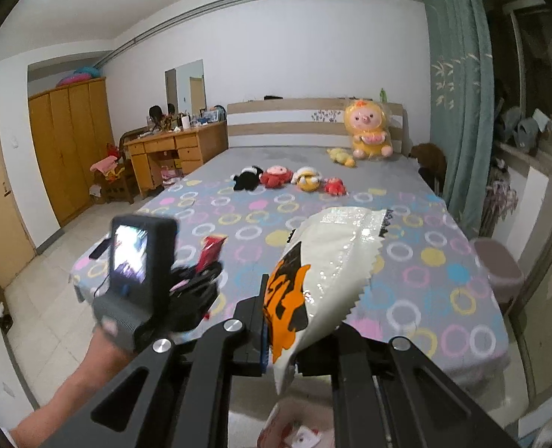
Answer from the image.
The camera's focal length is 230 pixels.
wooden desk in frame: YES
